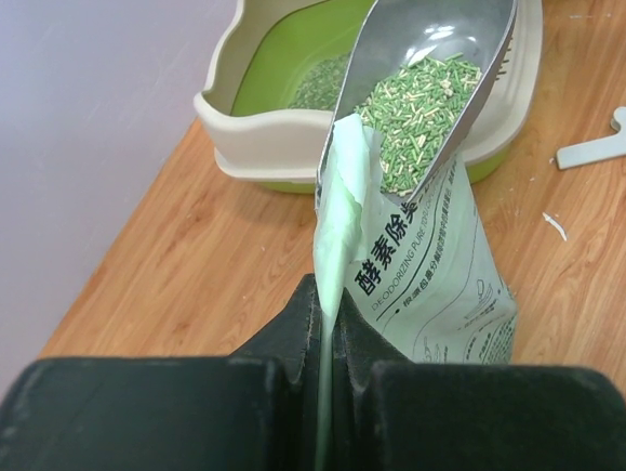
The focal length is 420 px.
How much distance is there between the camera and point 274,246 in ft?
1.74

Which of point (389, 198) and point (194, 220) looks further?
point (194, 220)

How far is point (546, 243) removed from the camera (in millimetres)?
374

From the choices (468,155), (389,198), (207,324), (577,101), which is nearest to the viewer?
(389,198)

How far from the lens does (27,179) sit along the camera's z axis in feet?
1.91

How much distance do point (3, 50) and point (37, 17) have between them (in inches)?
2.30

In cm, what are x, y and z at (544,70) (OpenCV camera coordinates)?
(25.4, -18.1, 45.1)

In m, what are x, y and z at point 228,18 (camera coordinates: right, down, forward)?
(-0.146, -0.373, 0.732)

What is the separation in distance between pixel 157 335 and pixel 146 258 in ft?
0.43

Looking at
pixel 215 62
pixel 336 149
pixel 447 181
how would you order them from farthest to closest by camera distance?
pixel 215 62, pixel 447 181, pixel 336 149

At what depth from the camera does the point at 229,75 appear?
524 millimetres

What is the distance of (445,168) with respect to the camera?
8.10 inches

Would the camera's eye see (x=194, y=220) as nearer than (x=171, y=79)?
Yes

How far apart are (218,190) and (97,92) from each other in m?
0.22

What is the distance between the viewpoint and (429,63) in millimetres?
229

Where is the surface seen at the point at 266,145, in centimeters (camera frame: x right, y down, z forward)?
(-4.7, -9.1, 43.0)

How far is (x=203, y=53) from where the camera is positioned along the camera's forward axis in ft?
2.36

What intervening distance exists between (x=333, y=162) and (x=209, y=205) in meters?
0.51

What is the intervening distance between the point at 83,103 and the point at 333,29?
36.8 cm

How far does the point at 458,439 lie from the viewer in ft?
0.10

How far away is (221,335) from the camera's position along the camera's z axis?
509 mm

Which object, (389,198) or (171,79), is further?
(171,79)

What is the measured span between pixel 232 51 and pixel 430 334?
44.7 cm
